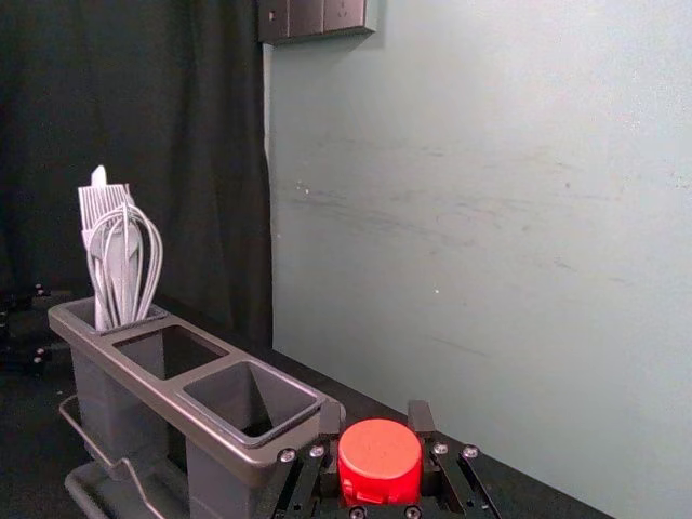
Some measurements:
Between the spot at pixel (205, 161) and the spot at pixel (218, 170), how far is it? [centimeters]
Straight line: 3.1 centimeters.

Is it the case that the spot at pixel (480, 366) lies farther from the camera than the spot at pixel (218, 170)? Answer yes or no.
No

The spot at pixel (528, 225) or the spot at pixel (205, 161), which one's closer?
That's the spot at pixel (528, 225).

Distance of the spot at pixel (45, 96) from camera < 200 centimeters? Answer yes or no.
Yes

whats closer to the camera the spot at pixel (277, 25) or the spot at pixel (646, 228)
The spot at pixel (646, 228) is the nearer one.

